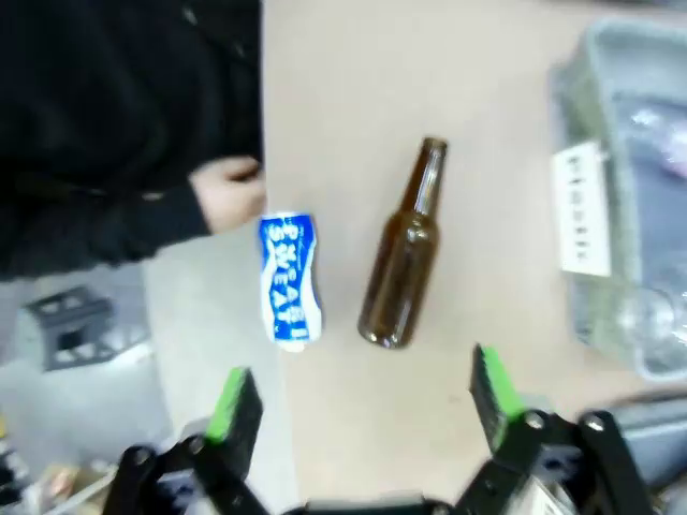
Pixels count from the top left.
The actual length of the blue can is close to 0.14 meters.
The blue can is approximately 0.05 meters in width.
